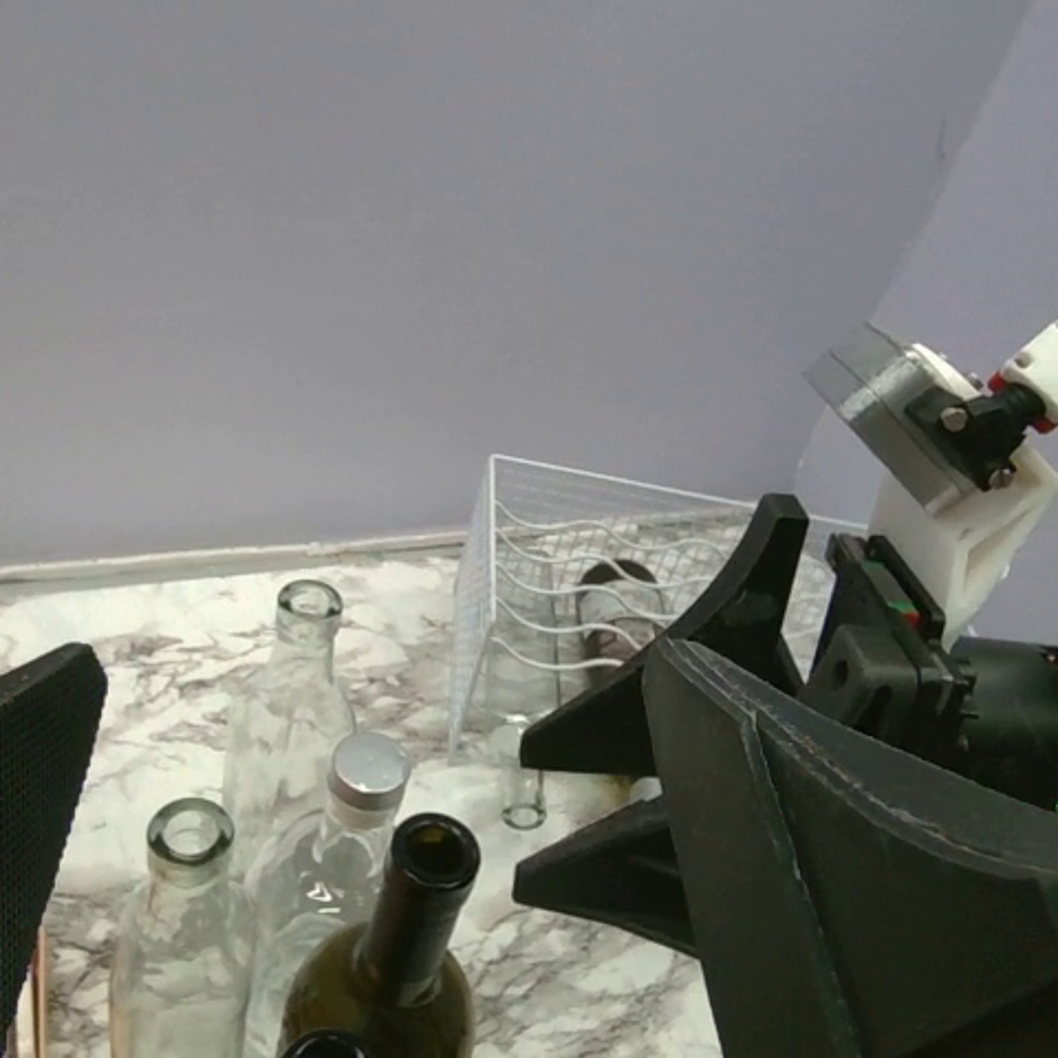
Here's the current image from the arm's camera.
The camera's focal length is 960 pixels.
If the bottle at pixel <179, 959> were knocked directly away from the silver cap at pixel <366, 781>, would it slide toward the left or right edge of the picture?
left
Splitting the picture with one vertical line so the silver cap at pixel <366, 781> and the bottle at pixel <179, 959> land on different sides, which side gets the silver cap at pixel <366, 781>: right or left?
right
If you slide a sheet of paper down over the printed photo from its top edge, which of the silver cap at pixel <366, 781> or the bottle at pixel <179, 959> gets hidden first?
the silver cap
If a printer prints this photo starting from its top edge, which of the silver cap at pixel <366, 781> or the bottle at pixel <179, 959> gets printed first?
the silver cap
